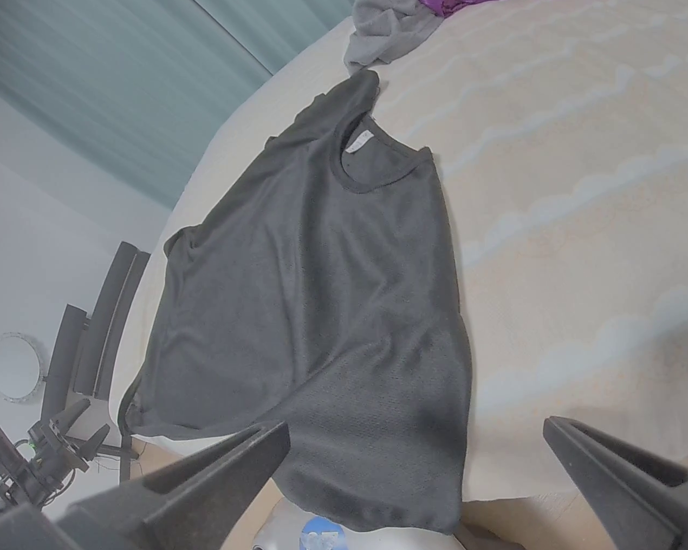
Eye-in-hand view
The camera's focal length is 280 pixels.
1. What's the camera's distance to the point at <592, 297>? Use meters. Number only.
0.093
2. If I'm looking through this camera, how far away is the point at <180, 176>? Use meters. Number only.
2.129
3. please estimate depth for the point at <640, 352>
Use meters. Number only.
0.071
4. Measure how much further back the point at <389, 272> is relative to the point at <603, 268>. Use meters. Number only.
0.087
